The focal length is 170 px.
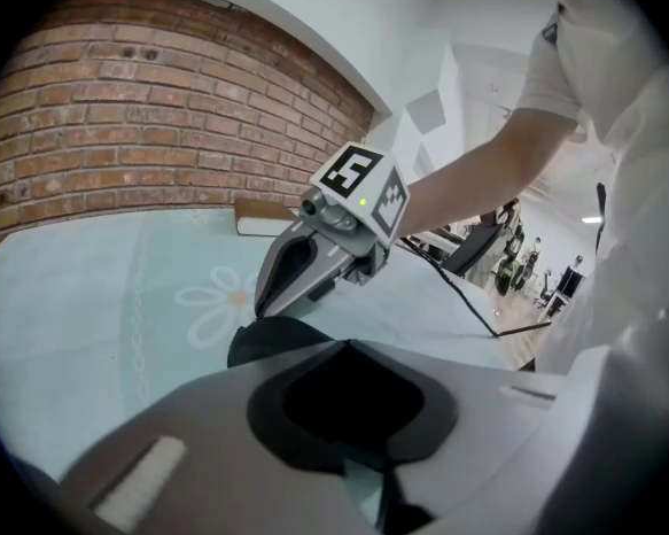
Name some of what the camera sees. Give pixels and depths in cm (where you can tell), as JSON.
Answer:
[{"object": "brick wall", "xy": [144, 117]}, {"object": "case", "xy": [271, 340], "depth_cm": 12.1}, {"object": "wooden block", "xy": [263, 218], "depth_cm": 37.1}]

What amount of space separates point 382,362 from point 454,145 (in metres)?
3.218

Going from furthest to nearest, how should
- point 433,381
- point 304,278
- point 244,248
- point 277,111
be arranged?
point 277,111, point 244,248, point 304,278, point 433,381

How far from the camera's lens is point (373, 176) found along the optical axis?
0.131 metres

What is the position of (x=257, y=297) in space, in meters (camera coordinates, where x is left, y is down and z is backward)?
(0.075, 0.030, -0.162)

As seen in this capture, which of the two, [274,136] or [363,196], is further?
[274,136]

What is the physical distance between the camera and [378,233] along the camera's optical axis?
0.148m

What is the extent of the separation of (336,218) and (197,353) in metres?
0.177

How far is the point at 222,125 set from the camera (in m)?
0.390

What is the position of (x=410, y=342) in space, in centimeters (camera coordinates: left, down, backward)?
(-10.0, 10.1, -21.1)

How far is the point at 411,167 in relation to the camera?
1019 mm

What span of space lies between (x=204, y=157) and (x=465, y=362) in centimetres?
78.6

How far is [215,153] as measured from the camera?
424 millimetres

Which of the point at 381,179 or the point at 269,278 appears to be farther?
the point at 269,278

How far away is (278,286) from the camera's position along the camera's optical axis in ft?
0.582

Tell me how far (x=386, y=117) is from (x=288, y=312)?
112.3 cm

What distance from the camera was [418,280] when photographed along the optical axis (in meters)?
0.396

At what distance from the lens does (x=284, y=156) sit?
60.6 centimetres
